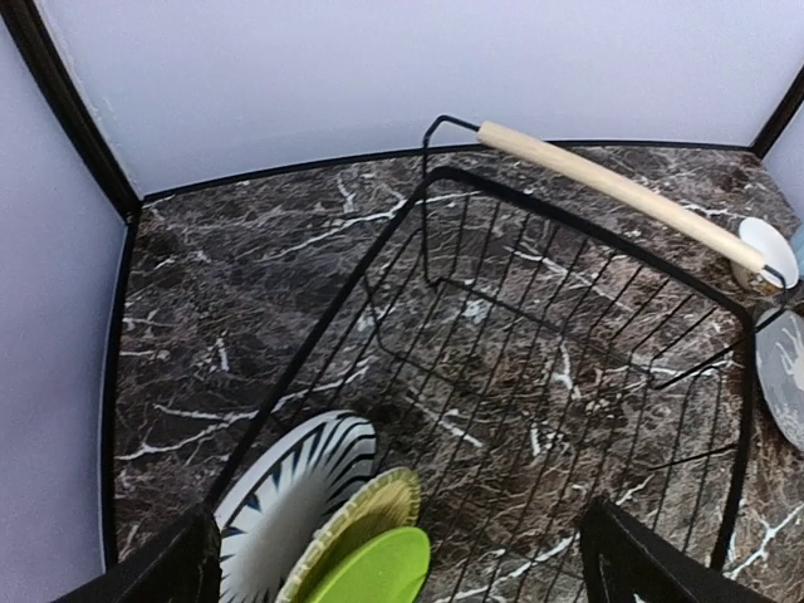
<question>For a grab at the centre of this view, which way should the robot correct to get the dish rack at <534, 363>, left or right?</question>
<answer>right</answer>
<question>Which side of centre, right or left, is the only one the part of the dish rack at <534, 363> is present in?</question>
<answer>right</answer>
